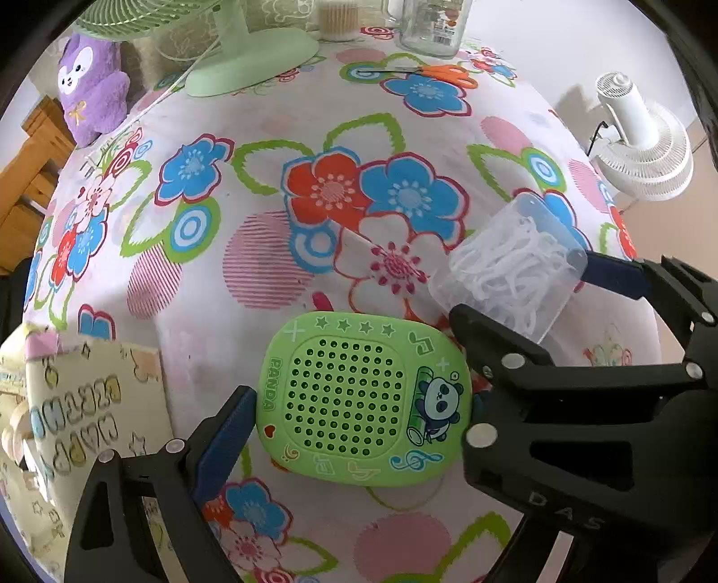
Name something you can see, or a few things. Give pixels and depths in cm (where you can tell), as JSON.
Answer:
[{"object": "white fan", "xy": [641, 148]}, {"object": "green perforated case", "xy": [359, 398], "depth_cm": 10.7}, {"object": "glass jar", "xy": [430, 27]}, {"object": "purple plush toy", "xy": [90, 90]}, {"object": "green fan", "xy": [251, 62]}, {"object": "flowered tablecloth", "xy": [278, 134], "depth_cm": 17.5}]

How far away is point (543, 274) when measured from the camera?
11.7 cm

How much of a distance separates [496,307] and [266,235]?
0.432ft

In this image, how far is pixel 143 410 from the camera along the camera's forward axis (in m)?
0.105

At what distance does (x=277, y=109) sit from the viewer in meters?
0.183

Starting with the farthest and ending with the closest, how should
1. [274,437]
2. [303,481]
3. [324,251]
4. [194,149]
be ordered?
[194,149] → [324,251] → [303,481] → [274,437]

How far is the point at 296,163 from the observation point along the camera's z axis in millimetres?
167

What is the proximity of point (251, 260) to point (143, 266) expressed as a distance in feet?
0.302

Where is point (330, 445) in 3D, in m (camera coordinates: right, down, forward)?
(-0.013, 0.054, 0.103)

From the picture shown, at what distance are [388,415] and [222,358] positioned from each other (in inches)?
3.76

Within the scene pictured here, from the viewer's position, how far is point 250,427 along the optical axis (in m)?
0.100

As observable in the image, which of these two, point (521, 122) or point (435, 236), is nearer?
point (435, 236)

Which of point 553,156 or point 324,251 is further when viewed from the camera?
point 553,156

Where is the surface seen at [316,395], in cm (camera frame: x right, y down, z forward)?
(-1.8, 3.3, 10.7)

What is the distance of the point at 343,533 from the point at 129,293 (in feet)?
0.689

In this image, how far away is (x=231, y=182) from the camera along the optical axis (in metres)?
0.164

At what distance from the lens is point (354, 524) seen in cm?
11.9

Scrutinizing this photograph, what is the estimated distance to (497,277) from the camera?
11.4cm
